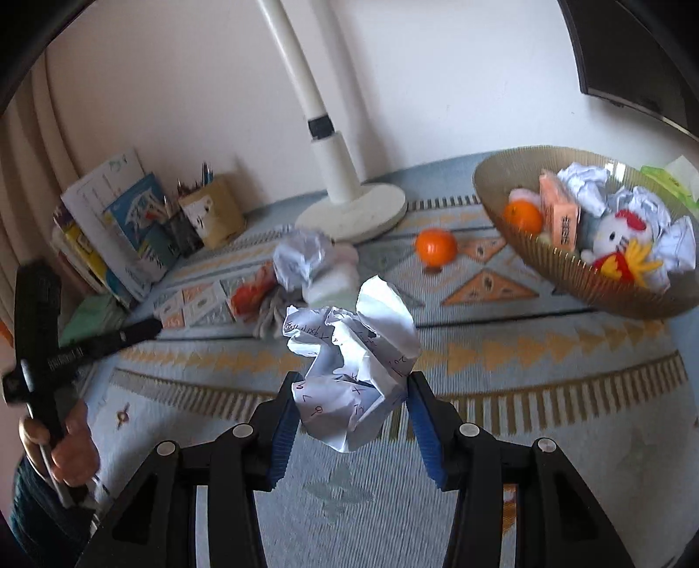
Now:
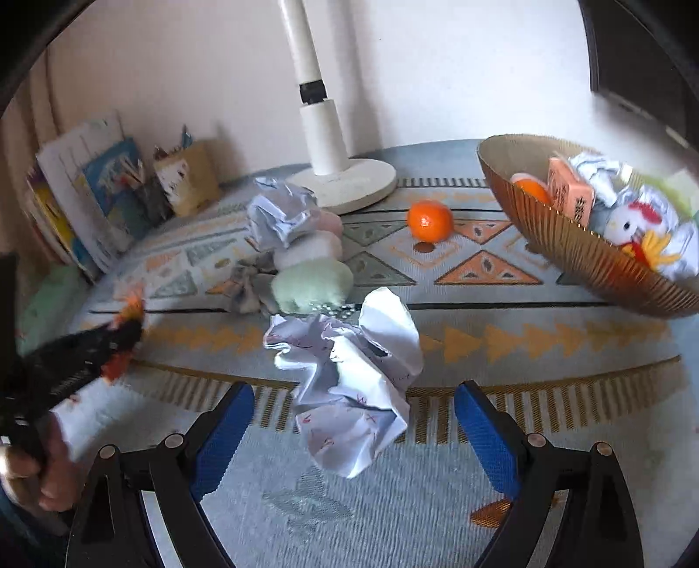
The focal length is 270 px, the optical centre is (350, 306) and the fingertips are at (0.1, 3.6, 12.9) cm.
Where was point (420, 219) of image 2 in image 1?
[426, 247]
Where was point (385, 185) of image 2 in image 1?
[396, 212]
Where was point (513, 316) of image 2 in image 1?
[509, 329]
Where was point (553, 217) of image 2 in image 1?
[534, 243]
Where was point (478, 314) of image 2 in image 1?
[478, 329]
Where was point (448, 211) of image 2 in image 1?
[452, 236]
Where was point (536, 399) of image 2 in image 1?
[527, 400]
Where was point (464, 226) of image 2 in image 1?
[468, 247]
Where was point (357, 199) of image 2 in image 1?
[371, 227]
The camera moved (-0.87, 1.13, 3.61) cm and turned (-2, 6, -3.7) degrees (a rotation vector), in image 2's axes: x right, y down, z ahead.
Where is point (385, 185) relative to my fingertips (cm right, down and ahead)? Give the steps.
In image 1: (396, 212)
Lens distortion: too large to triangulate
Depth ≈ 27.9 cm
Right of the camera ≈ 3.9 cm
Down from the camera ≈ -13.6 cm
Offset = (right, down, depth) - fingertips = (3.9, -13.6, 27.9) - (0.1, 3.6, 12.9) = (3.8, -17.2, 15.0) cm
Between the fingers? no
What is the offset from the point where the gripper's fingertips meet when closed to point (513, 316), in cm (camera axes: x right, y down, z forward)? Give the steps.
In image 1: (509, 329)
Lens distortion: large, but it has little effect on this depth
Corrected for the turn = (509, 329) rotated by (2, -6, 3.7) degrees = (471, 327)
Parallax in x = 471 - 513 = -42 px
Pixels from centre = 471 - 350 = 121 px
Depth = (focal length × move right - pixels from centre × move ahead) / parallax = (270 × (-0.87) - 121 × 3.61) / (-42) = (-234.9 - 436.81) / (-42) = -671.71 / (-42) = 16.0 cm
Right of the camera ≈ 11.1 cm
Down from the camera ≈ 0.6 cm
Offset = (right, down, depth) - fingertips = (11.1, 0.6, 16.0) - (0.1, 3.6, 12.9) = (11.0, -3.0, 3.1) cm
Between the fingers? no
